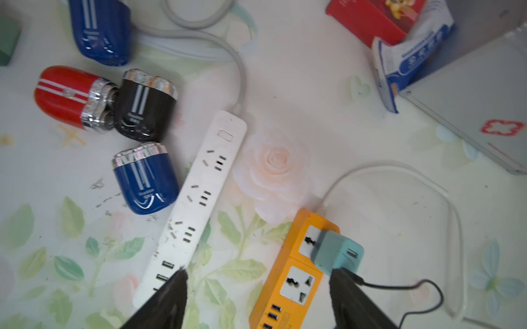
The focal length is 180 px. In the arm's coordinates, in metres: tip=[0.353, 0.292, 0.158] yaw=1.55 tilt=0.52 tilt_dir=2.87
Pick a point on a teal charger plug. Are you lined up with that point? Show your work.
Teal charger plug: pixel (338, 253)
Where the gripper would land: (243, 217)
Offset right in the picture ≈ 0.087 m
Offset up in the picture ≈ -0.018 m
Picture right, in the arm's axes = (cos(yaw), sin(yaw)) = (cos(1.55), sin(1.55)) = (0.021, 1.000)
Picture up, in the arm's axes = (-sin(yaw), cos(yaw)) = (-1.000, 0.021)
Move = offset right · picture right + offset up · picture up = 0.087 · (0.021, 1.000) + (-0.018) · (-1.000, 0.021) = (0.020, 0.087) m
Goal = tip + move = (0.353, 0.292) + (0.020, 0.087) = (0.373, 0.379) m
Distance to move = √(0.020² + 0.087²) = 0.089 m
Lined up (within 0.02 m)? 0.089 ≥ 0.02, so no
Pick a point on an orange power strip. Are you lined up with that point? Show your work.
Orange power strip: pixel (269, 293)
Where the gripper would land: (243, 217)
Offset right in the picture ≈ 0.031 m
Offset up in the picture ≈ -0.080 m
Picture right, in the arm's axes = (cos(yaw), sin(yaw)) = (cos(1.55), sin(1.55)) = (0.021, 1.000)
Picture up, in the arm's axes = (-sin(yaw), cos(yaw)) = (-1.000, 0.021)
Move = offset right · picture right + offset up · picture up = 0.031 · (0.021, 1.000) + (-0.080) · (-1.000, 0.021) = (0.081, 0.029) m
Goal = tip + move = (0.353, 0.292) + (0.081, 0.029) = (0.434, 0.321) m
Distance to move = √(0.081² + 0.029²) = 0.086 m
Lined up (within 0.02 m)? 0.086 ≥ 0.02, so no
